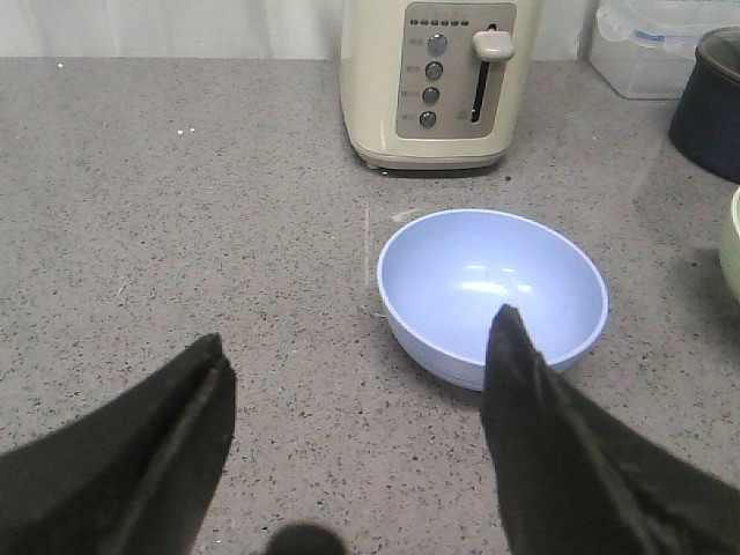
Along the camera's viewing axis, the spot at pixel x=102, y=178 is 49.4 cm out.
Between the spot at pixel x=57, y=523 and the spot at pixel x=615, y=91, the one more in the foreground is the spot at pixel x=57, y=523.
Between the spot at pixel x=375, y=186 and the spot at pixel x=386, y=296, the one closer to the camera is the spot at pixel x=386, y=296.
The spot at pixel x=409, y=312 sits 36.6 cm from the camera.
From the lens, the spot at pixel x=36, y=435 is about 30.9 cm away.
